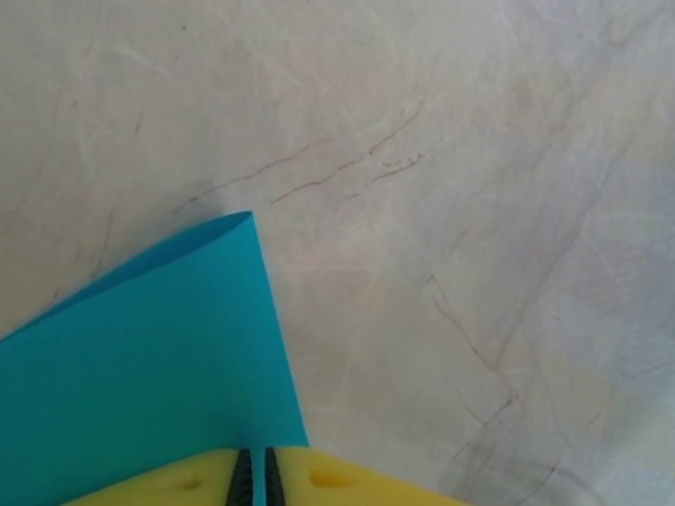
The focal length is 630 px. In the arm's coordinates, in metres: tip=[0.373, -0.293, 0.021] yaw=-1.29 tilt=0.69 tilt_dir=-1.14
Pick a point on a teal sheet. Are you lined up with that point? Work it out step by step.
Teal sheet: pixel (156, 366)
Where the gripper would land, going straight down: (247, 471)
Error right in the picture ≈ -0.016 m
Error up in the picture ≈ 0.025 m
Picture right, in the arm's axes = (cos(yaw), sin(yaw)) = (cos(-1.29), sin(-1.29)) = (0.277, -0.961)
Picture up, in the arm's axes = (-sin(yaw), cos(yaw)) = (0.961, 0.277)
Move = error right * picture right + error up * picture up = -0.016 * (0.277, -0.961) + 0.025 * (0.961, 0.277) = (0.020, 0.022) m
Goal = tip + move = (0.373, -0.293) + (0.020, 0.022) = (0.393, -0.271) m
Distance to move = sqrt(0.020^2 + 0.022^2) = 0.030 m
Lined up (within 0.02 m)? 0.030 >= 0.02, so no
